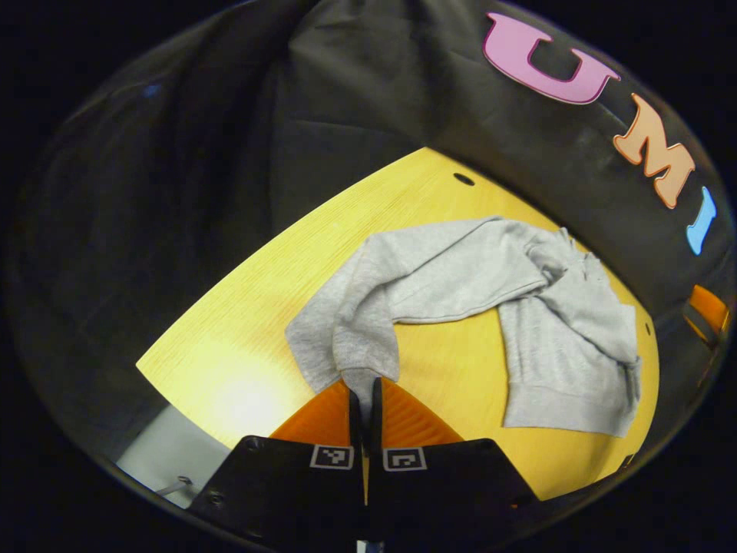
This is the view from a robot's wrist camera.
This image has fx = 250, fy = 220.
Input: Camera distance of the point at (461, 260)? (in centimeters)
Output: Around 27.1 centimeters.
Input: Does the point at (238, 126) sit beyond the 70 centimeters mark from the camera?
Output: No
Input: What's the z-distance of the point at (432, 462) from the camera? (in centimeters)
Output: Roughly 5.6 centimeters.
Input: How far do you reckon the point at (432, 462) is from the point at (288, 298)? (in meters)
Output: Estimated: 0.172 meters.
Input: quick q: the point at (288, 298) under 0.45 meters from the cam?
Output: Yes
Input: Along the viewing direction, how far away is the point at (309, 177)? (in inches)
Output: Depth: 23.6 inches.
